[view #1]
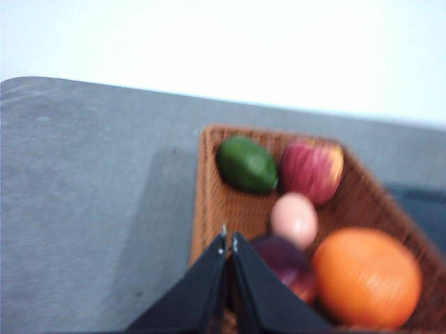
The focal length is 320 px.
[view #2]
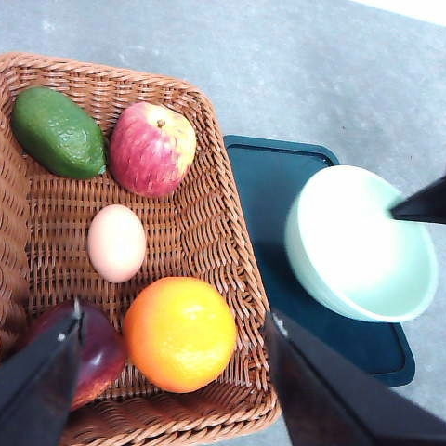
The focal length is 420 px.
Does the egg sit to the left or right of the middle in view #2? left
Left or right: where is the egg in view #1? right
